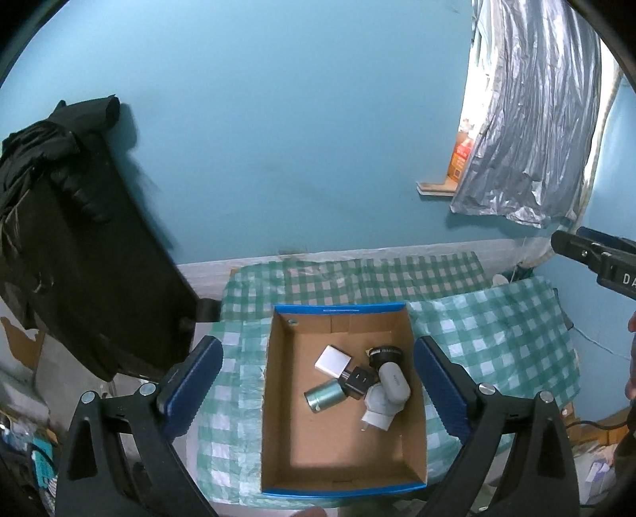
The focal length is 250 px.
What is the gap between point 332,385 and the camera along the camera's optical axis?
38.2 centimetres

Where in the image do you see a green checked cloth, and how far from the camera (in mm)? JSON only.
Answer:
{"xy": [496, 341], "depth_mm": 437}

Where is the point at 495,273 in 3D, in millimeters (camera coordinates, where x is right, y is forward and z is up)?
(1120, 1225, -38)

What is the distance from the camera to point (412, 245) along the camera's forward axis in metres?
1.005

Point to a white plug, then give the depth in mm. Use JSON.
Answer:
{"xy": [378, 411], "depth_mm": 343}

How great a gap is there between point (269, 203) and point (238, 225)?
6.40 inches

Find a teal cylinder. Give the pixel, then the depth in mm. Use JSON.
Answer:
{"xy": [324, 395], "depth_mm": 369}

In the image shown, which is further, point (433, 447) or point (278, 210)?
point (278, 210)

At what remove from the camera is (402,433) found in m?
0.343

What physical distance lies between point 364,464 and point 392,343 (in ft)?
0.824

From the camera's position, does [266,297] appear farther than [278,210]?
Yes

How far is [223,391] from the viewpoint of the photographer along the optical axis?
41.4 cm

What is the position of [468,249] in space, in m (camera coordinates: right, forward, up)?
(0.743, 1.031, 0.087)

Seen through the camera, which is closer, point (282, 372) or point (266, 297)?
point (282, 372)

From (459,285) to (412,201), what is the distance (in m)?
0.442

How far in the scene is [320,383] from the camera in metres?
0.423

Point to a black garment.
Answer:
[80,222]

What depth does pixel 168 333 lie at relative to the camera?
2.869 ft

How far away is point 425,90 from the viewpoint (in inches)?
19.67

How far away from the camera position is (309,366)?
0.445 m

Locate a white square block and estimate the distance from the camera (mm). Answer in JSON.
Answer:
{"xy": [332, 361], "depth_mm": 424}

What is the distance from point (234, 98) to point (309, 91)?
7.78 inches

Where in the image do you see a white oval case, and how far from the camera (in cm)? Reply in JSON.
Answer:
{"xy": [393, 381], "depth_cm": 34.6}
